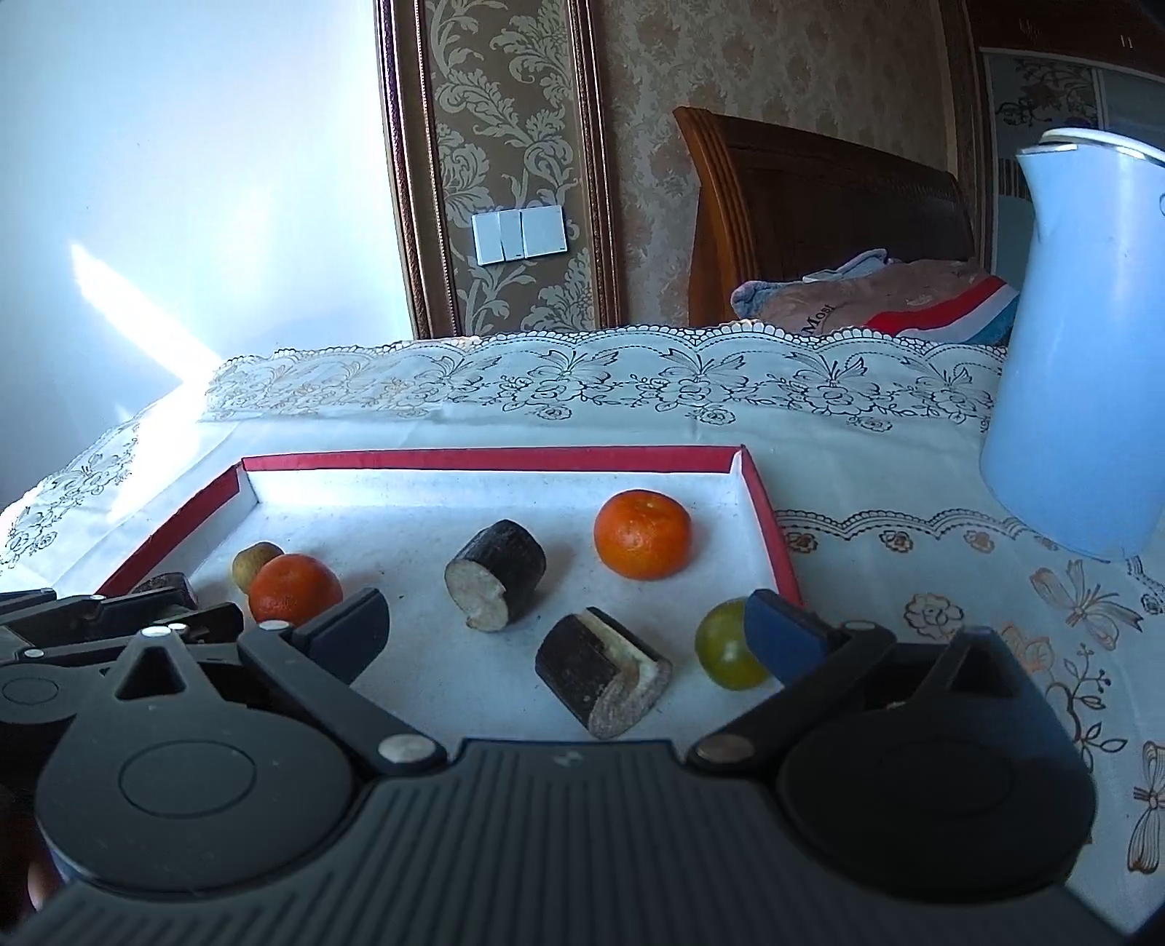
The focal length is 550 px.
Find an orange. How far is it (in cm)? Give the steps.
Position in the image: (641, 527)
Edges: (593, 535), (690, 535)
Span in the image = 690 − 593 = 97 px
Real span ≈ 4.2 cm
Depth = focal length × real span / span in the image = 550 × 4.2 / 97 = 23.8 cm
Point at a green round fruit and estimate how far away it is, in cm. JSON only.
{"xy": [726, 658], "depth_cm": 17.2}
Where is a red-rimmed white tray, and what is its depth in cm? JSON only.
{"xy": [386, 517], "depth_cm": 30.1}
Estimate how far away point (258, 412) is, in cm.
49.2
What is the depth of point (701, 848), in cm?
4.1
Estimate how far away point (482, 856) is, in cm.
4.0
